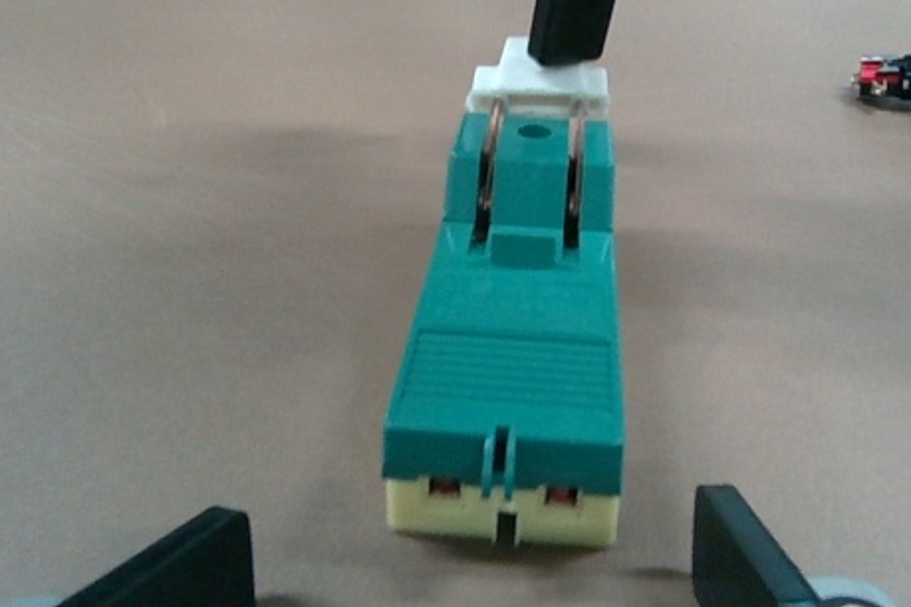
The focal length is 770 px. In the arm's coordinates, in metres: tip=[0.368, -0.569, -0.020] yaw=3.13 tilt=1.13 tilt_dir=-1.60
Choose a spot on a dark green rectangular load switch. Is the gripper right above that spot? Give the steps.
Dark green rectangular load switch: pixel (513, 346)
Where the gripper would land: (473, 523)
Offset right in the image ≈ 0.007 m
Offset up in the image ≈ 0.008 m
Image right, in the arm's axes = (cos(yaw), sin(yaw)) = (cos(3.13), sin(3.13)) = (-1.000, 0.012)
Image up, in the arm's axes = (-sin(yaw), cos(yaw)) = (-0.012, -1.000)
Move = offset right × image right + offset up × image up = 0.007 × (-1.000, 0.012) + 0.008 × (-0.012, -1.000) = (-0.007, -0.008) m
Target = tip + move = (0.368, -0.569) + (-0.007, -0.008) = (0.361, -0.577) m
Distance to move = √((-0.007)² + (-0.008)²) = 0.011 m
Lined up (within 0.02 m)? 0.011 < 0.02, so yes
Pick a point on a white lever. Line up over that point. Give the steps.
White lever: pixel (540, 82)
Where the gripper would land: (473, 523)
Offset right in the image ≈ 0.014 m
Offset up in the image ≈ 0.101 m
Image right, in the arm's axes = (cos(yaw), sin(yaw)) = (cos(3.13), sin(3.13)) = (-1.000, 0.012)
Image up, in the arm's axes = (-sin(yaw), cos(yaw)) = (-0.012, -1.000)
Move = offset right × image right + offset up × image up = 0.014 × (-1.000, 0.012) + 0.101 × (-0.012, -1.000) = (-0.015, -0.101) m
Target = tip + move = (0.368, -0.569) + (-0.015, -0.101) = (0.353, -0.670) m
Distance to move = √((-0.015)² + (-0.101)²) = 0.102 m
Lined up to begin with (within 0.02 m)? 0.102 ≥ 0.02, so no
